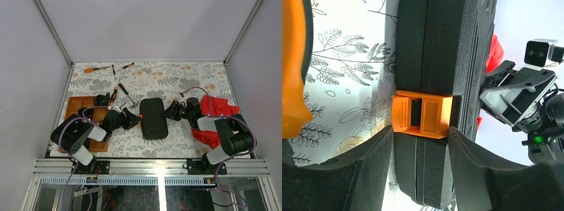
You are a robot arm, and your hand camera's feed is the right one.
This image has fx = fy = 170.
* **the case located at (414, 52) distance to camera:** 14.0 cm
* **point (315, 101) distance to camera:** 10.0 cm
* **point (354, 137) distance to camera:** 13.3 cm
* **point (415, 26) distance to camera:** 13.4 cm
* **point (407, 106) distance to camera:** 14.5 cm
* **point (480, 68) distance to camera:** 20.1 cm
